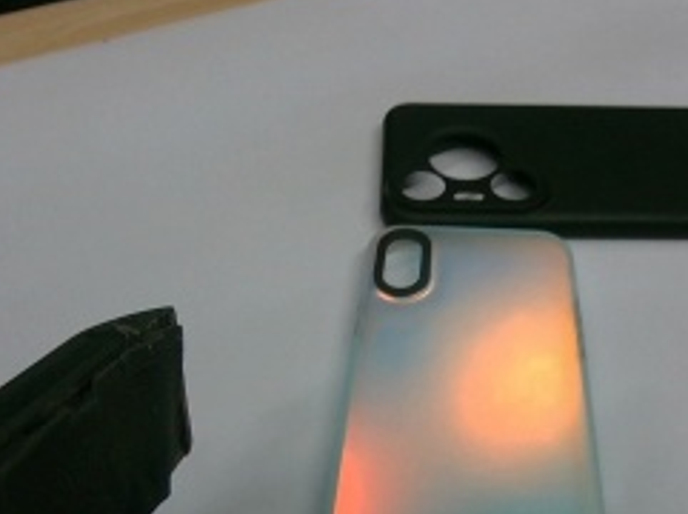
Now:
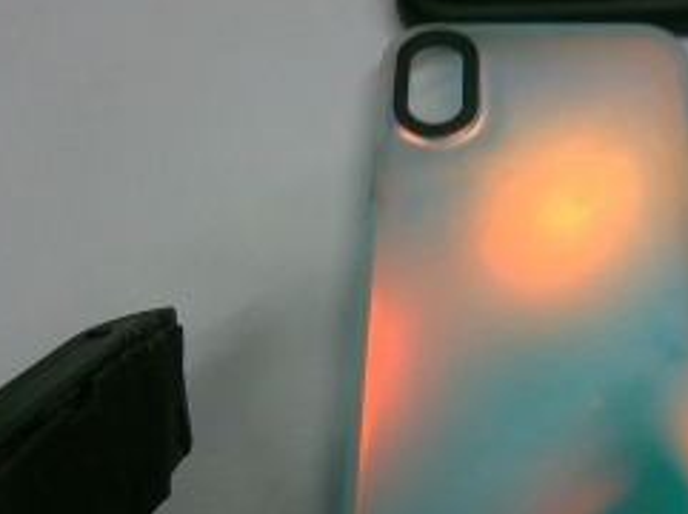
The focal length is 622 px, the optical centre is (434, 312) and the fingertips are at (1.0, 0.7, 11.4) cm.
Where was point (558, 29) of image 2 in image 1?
[486, 232]
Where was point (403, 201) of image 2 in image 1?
[377, 337]
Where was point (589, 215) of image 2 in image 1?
[503, 351]
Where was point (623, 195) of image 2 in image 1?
[526, 339]
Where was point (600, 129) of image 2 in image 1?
[512, 296]
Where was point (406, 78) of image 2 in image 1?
[383, 258]
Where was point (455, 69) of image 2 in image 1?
[416, 254]
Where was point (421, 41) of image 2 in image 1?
[394, 235]
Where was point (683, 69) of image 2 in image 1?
[567, 259]
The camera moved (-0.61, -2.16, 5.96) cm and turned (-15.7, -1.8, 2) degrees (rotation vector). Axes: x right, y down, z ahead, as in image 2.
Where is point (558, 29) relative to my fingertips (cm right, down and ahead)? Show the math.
Match in image 1: (486, 232)
Lens distortion: small
With the camera's turn undone = (486, 232) rotated by (15.7, 1.8, -2) degrees = (505, 45)
Shift in x = 505 − 558 = -53 px
Pixels from centre = 505 − 434 = 71 px
Depth = (focal length × move right − pixels from centre × move ahead) / shift = (622 × (-0.61) − 71 × 5.96) / (-53) = (-379.42 − 423.16) / (-53) = -802.58 / (-53) = 15.1 cm
Right of the camera = (x − centre x) × depth / focal length = (558 − 434) × 15.1 / 622 = 3.0 cm
Down from the camera = (y − centre y) × depth / focal length = (29 − 312) × 15.1 / 622 = -6.9 cm
Offset = (right, down, depth) − fingertips = (3.0, -6.9, 15.1) − (1.0, 0.7, 11.4) = (2.0, -7.6, 3.7) cm
Would the fingertips close on that exact spot? no
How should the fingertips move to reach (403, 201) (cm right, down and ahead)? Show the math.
Match in image 1: (377, 337)
Lens distortion: small
With the camera's turn undone = (377, 337) rotated by (15.7, 1.8, -2) degrees = (393, 166)
Shift in y = 166 − 201 = -35 px
Pixels from centre = 166 − 312 = -146 px
Depth = (focal length × move down − pixels from centre × move ahead) / shift = (622 × (-2.16) − (-146) × 5.96) / (-35) = (-1343.52 − (-870.16)) / (-35) = -473.36 / (-35) = 13.5 cm
Right of the camera = (x − centre x) × depth / focal length = (403 − 434) × 13.5 / 622 = -0.7 cm
Down from the camera = (y − centre y) × depth / focal length = (201 − 312) × 13.5 / 622 = -2.4 cm
Offset = (right, down, depth) − fingertips = (-0.7, -2.4, 13.5) − (1.0, 0.7, 11.4) = (-1.7, -3.1, 2.1) cm
Would the fingertips close on that exact spot? no
